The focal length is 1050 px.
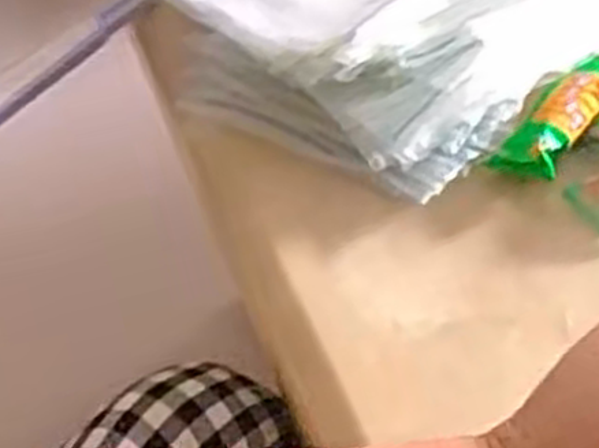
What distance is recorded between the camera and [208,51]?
1.646 ft

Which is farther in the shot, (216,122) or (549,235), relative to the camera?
(216,122)

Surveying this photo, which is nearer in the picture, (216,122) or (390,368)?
(390,368)

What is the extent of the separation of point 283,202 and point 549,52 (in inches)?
5.56

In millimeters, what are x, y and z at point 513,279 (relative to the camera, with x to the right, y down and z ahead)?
(93, 24, 453)

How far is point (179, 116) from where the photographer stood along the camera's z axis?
20.34 inches

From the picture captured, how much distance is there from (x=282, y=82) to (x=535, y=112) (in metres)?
0.118

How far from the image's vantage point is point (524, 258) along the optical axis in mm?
456

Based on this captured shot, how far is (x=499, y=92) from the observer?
0.464 metres

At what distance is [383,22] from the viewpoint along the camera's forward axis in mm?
452

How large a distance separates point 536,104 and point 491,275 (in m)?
0.083

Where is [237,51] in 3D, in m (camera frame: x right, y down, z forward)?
(-0.030, -0.082, 0.496)

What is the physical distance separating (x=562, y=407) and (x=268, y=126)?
21.0cm

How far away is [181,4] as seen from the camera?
0.497 m

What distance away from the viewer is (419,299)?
1.494ft

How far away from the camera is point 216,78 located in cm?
50.6

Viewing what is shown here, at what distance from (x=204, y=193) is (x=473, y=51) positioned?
0.151 metres

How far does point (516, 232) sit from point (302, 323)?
0.335 feet

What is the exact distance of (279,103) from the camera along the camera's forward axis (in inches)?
19.43

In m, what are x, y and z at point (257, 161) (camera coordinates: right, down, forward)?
(-0.020, -0.030, 0.501)
